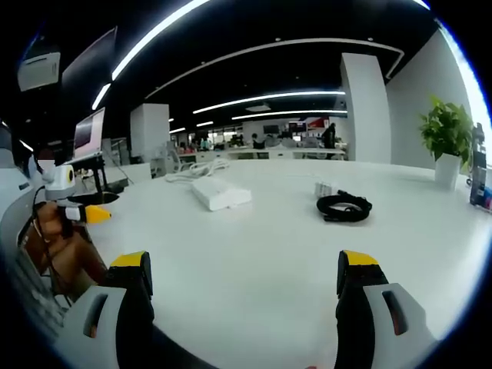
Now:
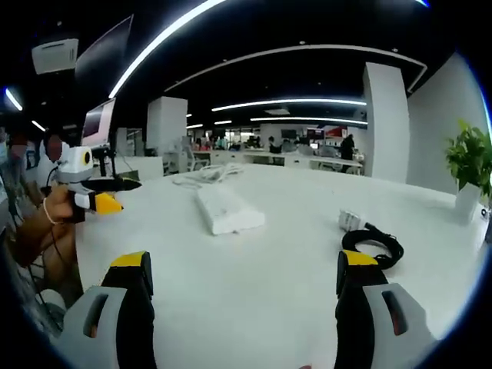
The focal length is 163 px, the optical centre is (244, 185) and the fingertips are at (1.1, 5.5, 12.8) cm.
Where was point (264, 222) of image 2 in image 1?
[251, 198]
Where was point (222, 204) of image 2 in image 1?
[215, 188]
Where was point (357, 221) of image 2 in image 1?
[329, 188]
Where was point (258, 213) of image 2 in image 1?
[246, 191]
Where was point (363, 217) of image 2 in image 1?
[334, 185]
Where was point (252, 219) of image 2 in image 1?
[242, 196]
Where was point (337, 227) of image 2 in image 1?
[315, 198]
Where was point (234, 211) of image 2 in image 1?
[227, 190]
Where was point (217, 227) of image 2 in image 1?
[213, 204]
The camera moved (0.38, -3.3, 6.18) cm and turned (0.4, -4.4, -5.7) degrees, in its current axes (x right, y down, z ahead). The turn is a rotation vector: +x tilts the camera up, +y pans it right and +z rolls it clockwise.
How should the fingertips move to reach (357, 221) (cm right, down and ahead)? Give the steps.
Match in image 1: (329, 188)
Lens distortion: too large to triangulate
Estimated depth ≈ 22.0 cm
Right of the camera ≈ 18.9 cm
Down from the camera ≈ 6.0 cm
From the fingertips = (right, down, depth) − fingertips = (18.9, 6.0, 22.0) − (1.1, 5.5, 12.8) = (17.8, 0.5, 9.2) cm
Between the fingers? no
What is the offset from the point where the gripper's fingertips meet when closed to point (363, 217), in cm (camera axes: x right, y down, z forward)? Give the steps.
Match in image 1: (334, 185)
Lens distortion: too large to triangulate
Estimated depth ≈ 22.2 cm
Right of the camera ≈ 20.3 cm
Down from the camera ≈ 5.6 cm
From the fingertips = (right, down, depth) − fingertips = (20.3, 5.6, 22.2) − (1.1, 5.5, 12.8) = (19.2, 0.1, 9.4) cm
Between the fingers? no
